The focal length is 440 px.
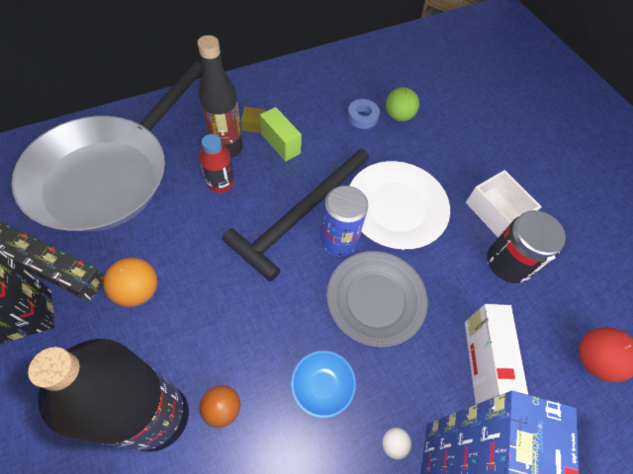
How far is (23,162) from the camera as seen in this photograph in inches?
29.92

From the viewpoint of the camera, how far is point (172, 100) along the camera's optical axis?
32.71 inches

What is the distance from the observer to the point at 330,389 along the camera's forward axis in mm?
642

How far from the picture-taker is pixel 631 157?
901 mm

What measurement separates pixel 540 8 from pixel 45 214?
1.205m

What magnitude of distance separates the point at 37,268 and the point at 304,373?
426 mm

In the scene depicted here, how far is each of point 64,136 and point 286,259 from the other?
0.460 meters

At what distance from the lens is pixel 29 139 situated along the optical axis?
2.735ft

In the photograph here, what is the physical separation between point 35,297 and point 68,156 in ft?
0.983

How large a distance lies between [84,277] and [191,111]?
39.7 centimetres

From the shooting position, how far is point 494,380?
0.589 m

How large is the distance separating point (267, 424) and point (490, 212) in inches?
20.14

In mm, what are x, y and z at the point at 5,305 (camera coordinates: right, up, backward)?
(-393, -87, -572)

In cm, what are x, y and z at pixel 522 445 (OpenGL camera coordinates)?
(17.4, -17.6, -36.4)

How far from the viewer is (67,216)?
0.756 meters

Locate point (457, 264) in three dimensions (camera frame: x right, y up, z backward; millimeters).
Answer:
(246, -48, -757)

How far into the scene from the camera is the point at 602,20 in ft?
3.175

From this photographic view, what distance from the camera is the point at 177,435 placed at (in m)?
0.595
